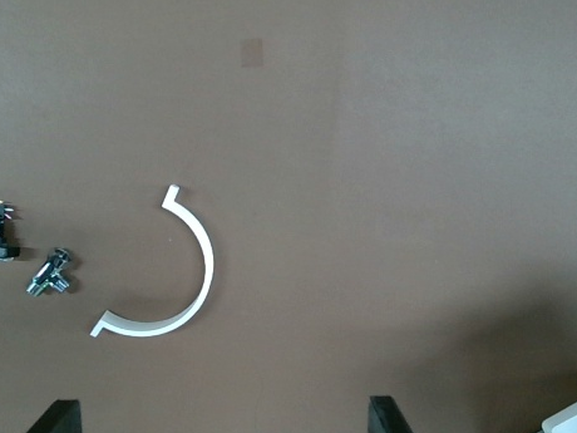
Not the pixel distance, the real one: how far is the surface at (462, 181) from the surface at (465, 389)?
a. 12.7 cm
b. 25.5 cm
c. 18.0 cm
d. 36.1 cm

b

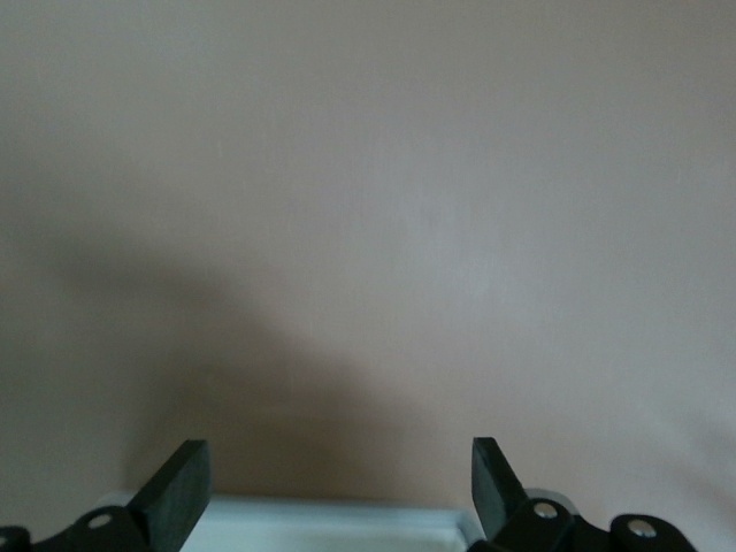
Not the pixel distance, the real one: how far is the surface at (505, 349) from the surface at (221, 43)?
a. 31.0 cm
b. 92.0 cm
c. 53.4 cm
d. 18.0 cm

a

